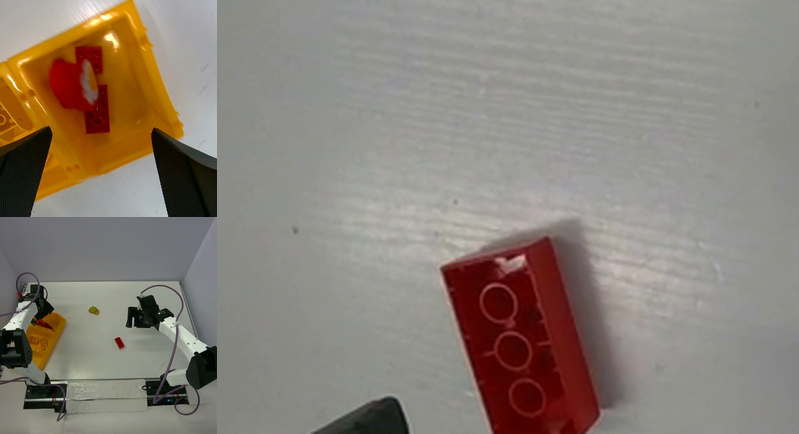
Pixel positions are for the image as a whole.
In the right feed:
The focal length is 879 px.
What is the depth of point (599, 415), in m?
0.300
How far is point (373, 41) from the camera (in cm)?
28.6
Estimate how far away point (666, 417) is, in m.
0.294
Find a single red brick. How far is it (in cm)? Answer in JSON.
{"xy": [521, 343], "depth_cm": 28.0}
